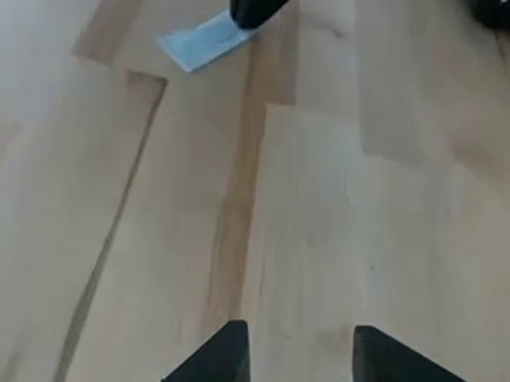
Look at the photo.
In the tool frame, the small white packet located at (197, 44) is offset from the fingertips by 4.1 centimetres to the left, 6.9 centimetres up and 16.1 centimetres forward.
